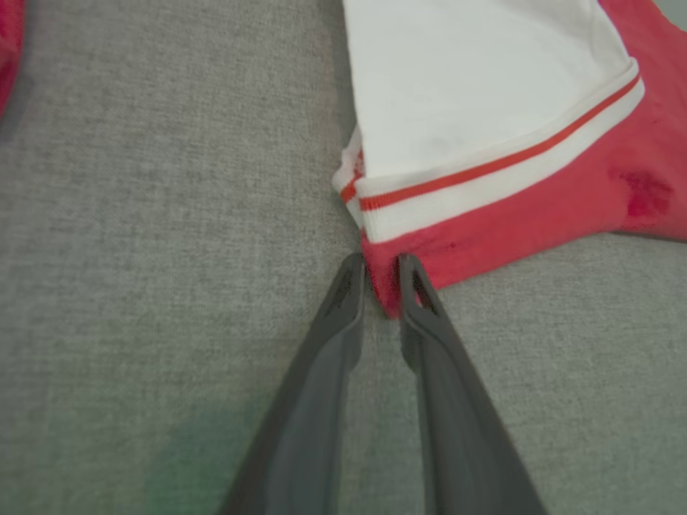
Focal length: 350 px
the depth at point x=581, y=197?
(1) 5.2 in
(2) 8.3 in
1
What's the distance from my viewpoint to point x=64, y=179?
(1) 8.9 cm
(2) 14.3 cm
1
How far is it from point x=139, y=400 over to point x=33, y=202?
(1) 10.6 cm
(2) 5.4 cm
2
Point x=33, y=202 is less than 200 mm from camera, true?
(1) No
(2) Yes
2
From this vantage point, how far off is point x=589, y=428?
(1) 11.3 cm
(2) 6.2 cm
1
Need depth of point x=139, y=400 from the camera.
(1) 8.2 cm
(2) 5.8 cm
1
